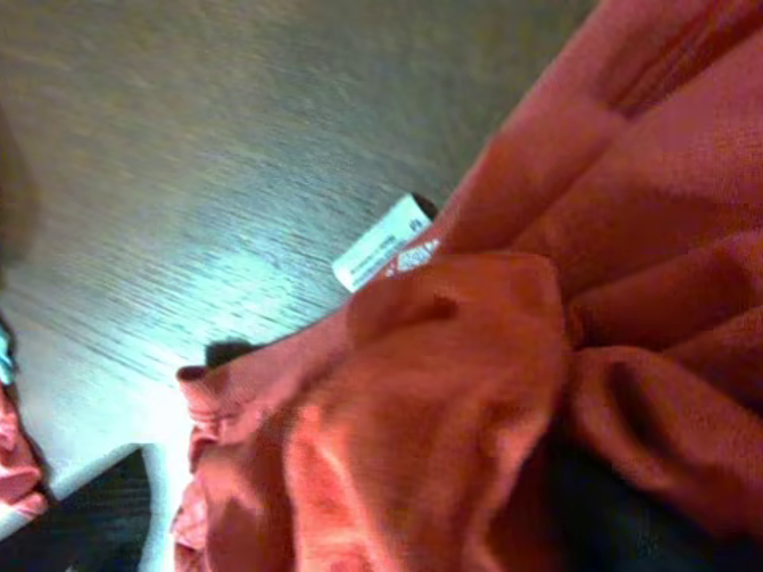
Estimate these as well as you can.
Compared with the small white label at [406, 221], the jaws are further to the left in the image.
Gripper direction (vertical, image) to get away from the small white label: down.
